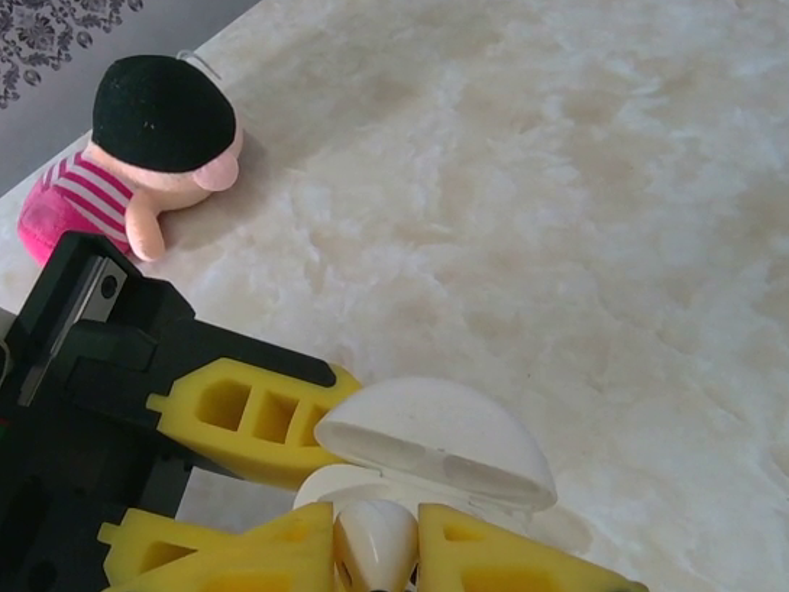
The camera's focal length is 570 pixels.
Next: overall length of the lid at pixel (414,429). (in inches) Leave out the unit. 1.6
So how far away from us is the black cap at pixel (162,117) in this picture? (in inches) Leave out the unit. 14.6
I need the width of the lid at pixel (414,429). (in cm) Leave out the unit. 2.1
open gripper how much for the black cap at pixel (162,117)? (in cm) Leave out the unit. 9.5
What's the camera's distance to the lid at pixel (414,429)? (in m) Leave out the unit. 0.105
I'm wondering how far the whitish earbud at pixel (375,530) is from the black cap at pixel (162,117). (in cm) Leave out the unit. 35.8
